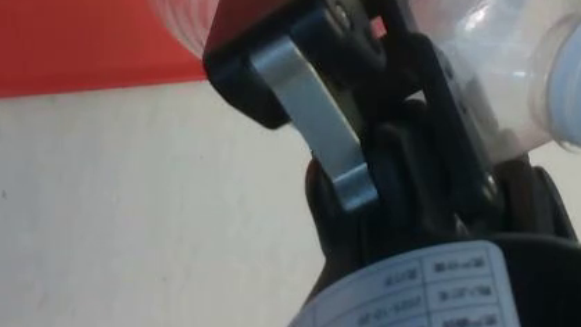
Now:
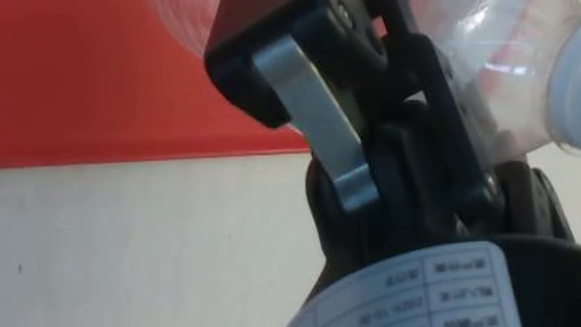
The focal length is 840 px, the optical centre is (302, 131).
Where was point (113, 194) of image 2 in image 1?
[86, 122]
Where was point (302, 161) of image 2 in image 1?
hidden
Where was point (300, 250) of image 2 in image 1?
[270, 168]
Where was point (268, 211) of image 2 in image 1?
[237, 132]
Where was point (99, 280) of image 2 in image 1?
[79, 203]
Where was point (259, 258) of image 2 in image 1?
[232, 177]
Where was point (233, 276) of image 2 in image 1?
[208, 195]
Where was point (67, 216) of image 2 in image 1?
[44, 144]
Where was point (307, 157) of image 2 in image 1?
hidden
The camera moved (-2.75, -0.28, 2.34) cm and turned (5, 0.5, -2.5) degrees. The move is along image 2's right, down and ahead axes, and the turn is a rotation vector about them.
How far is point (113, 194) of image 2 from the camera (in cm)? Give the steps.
In image 1: (86, 122)
Lens distortion: small
Corrected for the turn = (86, 122) rotated by (-5, -0.5, 2.5) degrees = (77, 186)
Disparity in x = 77 − 113 = -36 px
Pixels from centre = 77 − 302 = -225 px
Depth = (focal length × move right − pixels from centre × move ahead) / disparity = (840 × (-2.75) − (-225) × 2.34) / (-36) = (-2310 − (-526.5)) / (-36) = -1783.5 / (-36) = 49.5 cm
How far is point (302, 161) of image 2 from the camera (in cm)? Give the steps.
In image 1: hidden, so can't triangulate
Depth by eye ≈ 53.4 cm
